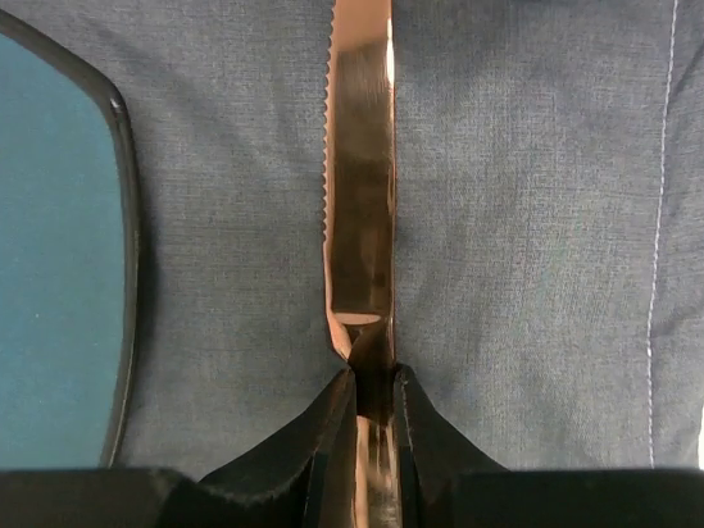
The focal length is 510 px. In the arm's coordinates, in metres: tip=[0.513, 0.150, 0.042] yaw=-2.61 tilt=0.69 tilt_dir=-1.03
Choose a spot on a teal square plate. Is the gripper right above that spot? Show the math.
Teal square plate: at (46, 256)
Where the gripper would land: (377, 376)
Gap right in the picture ≈ -0.084 m
Gap up in the picture ≈ 0.037 m
Picture right, in the arm's axes = (cos(yaw), sin(yaw)) = (cos(-2.61), sin(-2.61)) = (-0.862, -0.507)
Picture up, in the arm's axes = (-sin(yaw), cos(yaw)) = (0.507, -0.862)
Move = gap right × picture right + gap up × picture up = -0.084 × (-0.862, -0.507) + 0.037 × (0.507, -0.862) = (0.091, 0.011) m
Target = tip + move = (0.513, 0.150) + (0.091, 0.011) = (0.604, 0.161) m
Distance to move = √(0.091² + 0.011²) = 0.092 m
Lined up (within 0.02 m)? 0.092 ≥ 0.02, so no
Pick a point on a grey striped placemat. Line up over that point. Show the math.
Grey striped placemat: at (534, 192)
Where the gripper would land: (377, 376)
Gap right in the picture ≈ 0.043 m
Gap up in the picture ≈ 0.052 m
Picture right, in the arm's axes = (cos(yaw), sin(yaw)) = (cos(-2.61), sin(-2.61)) = (-0.862, -0.507)
Picture up, in the arm's axes = (-sin(yaw), cos(yaw)) = (0.507, -0.862)
Move = gap right × picture right + gap up × picture up = 0.043 × (-0.862, -0.507) + 0.052 × (0.507, -0.862) = (-0.011, -0.067) m
Target = tip + move = (0.513, 0.150) + (-0.011, -0.067) = (0.502, 0.083) m
Distance to move = √((-0.011)² + (-0.067)²) = 0.068 m
Lined up already (within 0.02 m)? 0.068 ≥ 0.02, so no
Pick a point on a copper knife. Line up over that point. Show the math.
Copper knife: at (360, 192)
Where the gripper would land: (377, 376)
Gap right in the picture ≈ -0.003 m
Gap up in the picture ≈ 0.053 m
Picture right, in the arm's axes = (cos(yaw), sin(yaw)) = (cos(-2.61), sin(-2.61)) = (-0.862, -0.507)
Picture up, in the arm's axes = (-sin(yaw), cos(yaw)) = (0.507, -0.862)
Move = gap right × picture right + gap up × picture up = -0.003 × (-0.862, -0.507) + 0.053 × (0.507, -0.862) = (0.029, -0.044) m
Target = tip + move = (0.513, 0.150) + (0.029, -0.044) = (0.542, 0.106) m
Distance to move = √(0.029² + (-0.044)²) = 0.053 m
Lined up already (within 0.02 m)? 0.053 ≥ 0.02, so no
